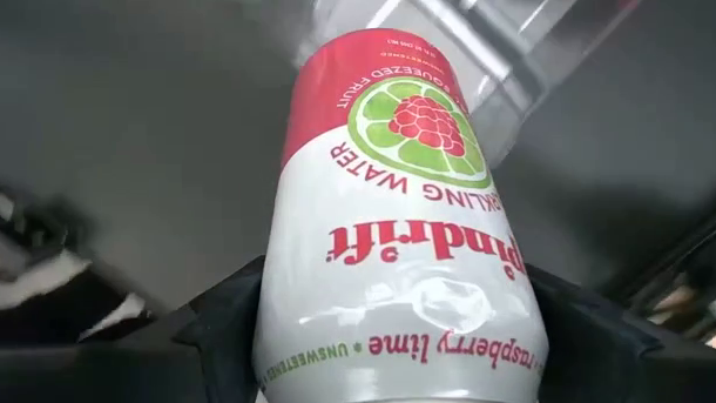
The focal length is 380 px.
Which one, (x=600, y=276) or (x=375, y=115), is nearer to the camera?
(x=375, y=115)

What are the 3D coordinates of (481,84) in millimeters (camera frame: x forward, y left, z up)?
(295, -96, 91)

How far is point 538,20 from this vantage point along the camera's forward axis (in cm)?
28.0

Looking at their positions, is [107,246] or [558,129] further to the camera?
[107,246]

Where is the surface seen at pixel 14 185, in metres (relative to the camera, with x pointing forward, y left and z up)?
(0.346, 0.316, 0.015)

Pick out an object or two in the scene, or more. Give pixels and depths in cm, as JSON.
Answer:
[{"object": "pink raspberry-lime can", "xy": [399, 239], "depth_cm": 7.0}]

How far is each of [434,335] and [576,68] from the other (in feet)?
0.98

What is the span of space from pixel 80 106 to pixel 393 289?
1.205 ft

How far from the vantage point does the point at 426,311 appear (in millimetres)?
63

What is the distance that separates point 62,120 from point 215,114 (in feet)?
0.45

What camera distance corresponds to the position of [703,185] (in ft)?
0.99

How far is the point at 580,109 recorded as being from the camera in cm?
29.4

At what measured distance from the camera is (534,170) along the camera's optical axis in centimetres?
30.8

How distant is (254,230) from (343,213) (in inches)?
11.08

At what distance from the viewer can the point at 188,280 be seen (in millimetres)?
359

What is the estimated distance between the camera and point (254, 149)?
1.054 ft

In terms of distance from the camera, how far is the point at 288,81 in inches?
11.97

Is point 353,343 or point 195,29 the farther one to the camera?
point 195,29
